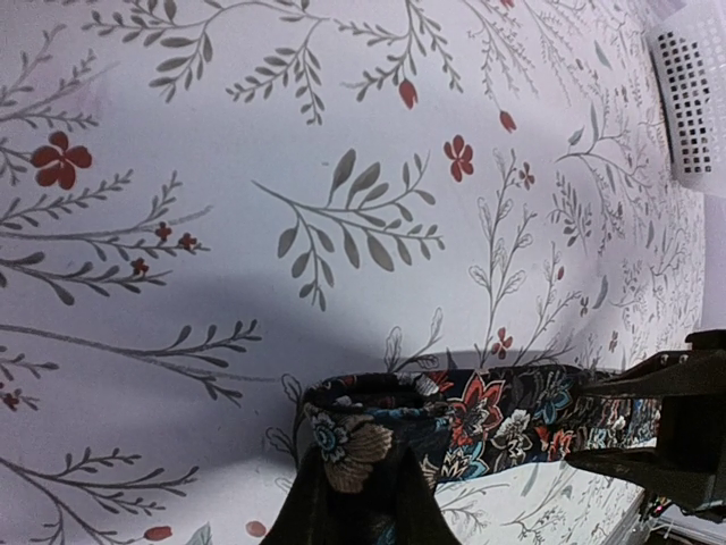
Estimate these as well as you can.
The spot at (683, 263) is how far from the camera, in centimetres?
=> 38.0
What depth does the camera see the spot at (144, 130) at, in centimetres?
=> 8.1
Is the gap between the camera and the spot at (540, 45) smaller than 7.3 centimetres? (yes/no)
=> no
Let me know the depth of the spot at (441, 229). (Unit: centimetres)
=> 13.3
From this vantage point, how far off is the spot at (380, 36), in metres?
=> 0.116
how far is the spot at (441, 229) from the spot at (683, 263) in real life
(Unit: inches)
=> 18.2
